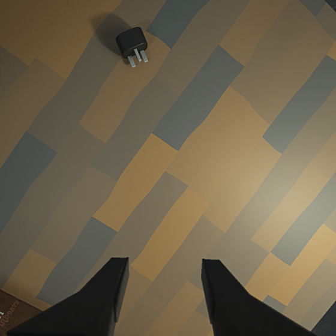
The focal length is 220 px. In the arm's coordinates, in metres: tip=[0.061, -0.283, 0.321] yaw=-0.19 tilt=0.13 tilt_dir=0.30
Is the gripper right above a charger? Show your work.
Charger: at (132, 44)
Spot straight below the gripper: (147, 167)
Gap right in the image ≈ -0.025 m
Gap up in the image ≈ 0.192 m
Image right, in the arm's axes = (cos(yaw), sin(yaw)) = (cos(-0.19), sin(-0.19)) = (0.982, -0.189)
Image up, in the arm's axes = (-sin(yaw), cos(yaw)) = (0.189, 0.982)
Move = gap right · image right + gap up · image up = -0.025 · (0.982, -0.189) + 0.192 · (0.189, 0.982) = (0.012, 0.193) m
Target = tip + move = (0.061, -0.283) + (0.012, 0.193) = (0.073, -0.090) m
Length of the move = √(0.012² + 0.193²) = 0.193 m
Lined up (within 0.02 m)? 0.193 ≥ 0.02, so no
